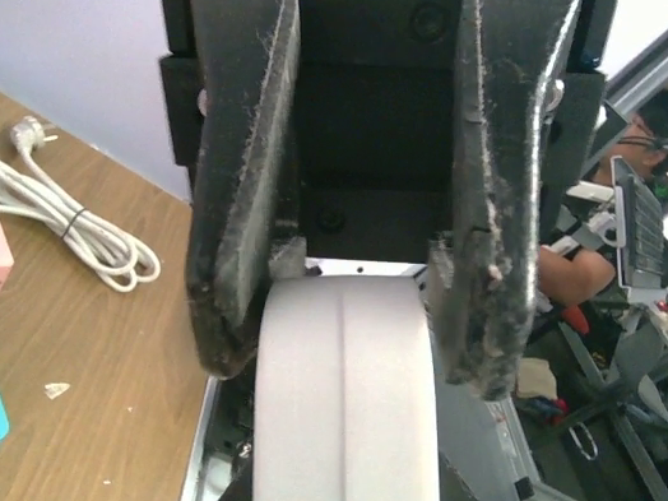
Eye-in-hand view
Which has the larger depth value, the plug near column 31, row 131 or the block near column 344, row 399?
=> The plug.
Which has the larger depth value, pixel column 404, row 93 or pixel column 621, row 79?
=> Pixel column 621, row 79.
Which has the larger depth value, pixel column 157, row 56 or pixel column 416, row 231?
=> Pixel column 157, row 56.
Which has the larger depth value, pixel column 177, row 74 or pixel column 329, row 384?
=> Pixel column 177, row 74.
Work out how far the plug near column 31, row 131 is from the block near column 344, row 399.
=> Around 59.3 cm.
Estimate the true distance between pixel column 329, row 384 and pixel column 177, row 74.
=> Around 8.2 cm.
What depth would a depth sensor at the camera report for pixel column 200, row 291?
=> Around 6.0 cm.
